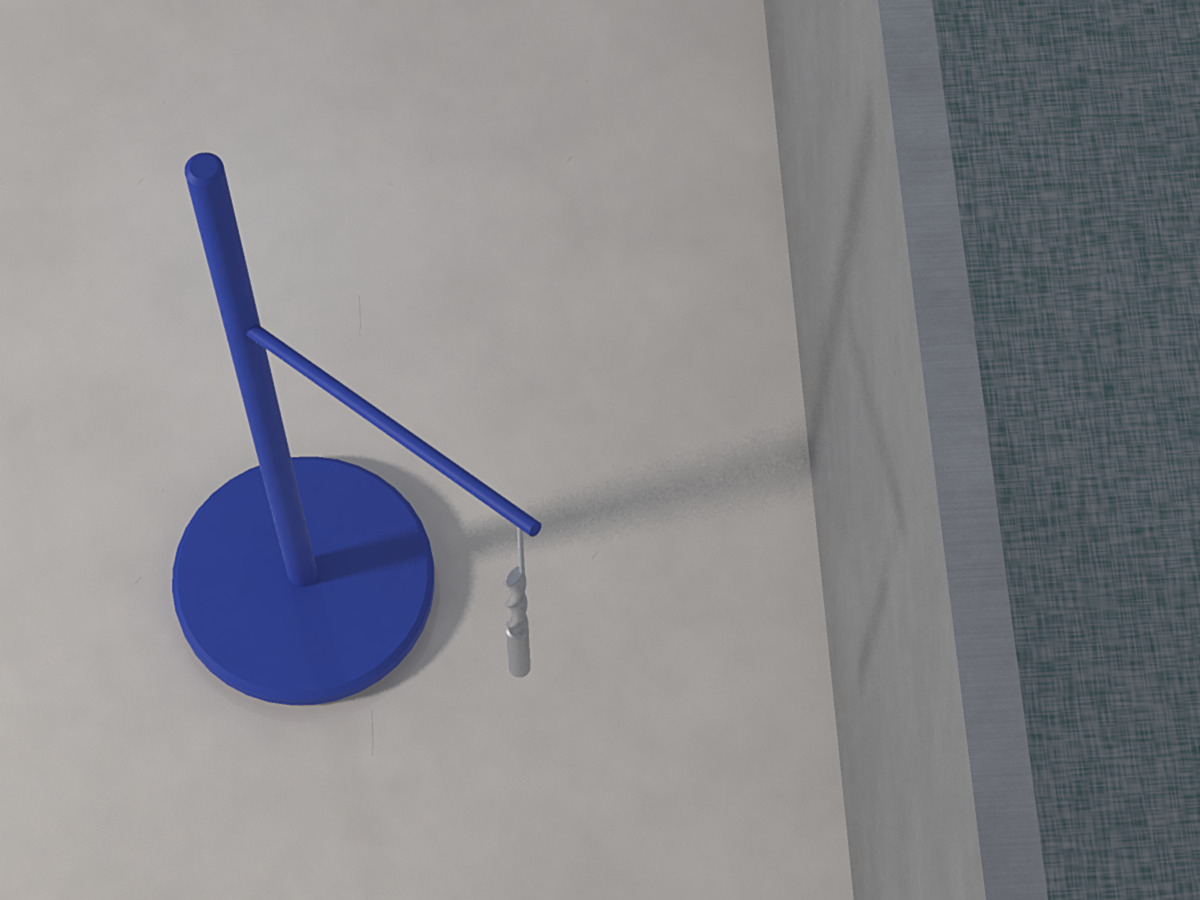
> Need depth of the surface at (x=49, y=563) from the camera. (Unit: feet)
4.5 feet
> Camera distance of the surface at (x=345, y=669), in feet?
4.3 feet
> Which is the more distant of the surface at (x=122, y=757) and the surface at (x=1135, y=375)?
the surface at (x=1135, y=375)
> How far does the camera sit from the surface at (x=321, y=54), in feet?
4.8 feet
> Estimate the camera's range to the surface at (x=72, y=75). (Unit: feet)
4.8 feet
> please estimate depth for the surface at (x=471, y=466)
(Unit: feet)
4.5 feet
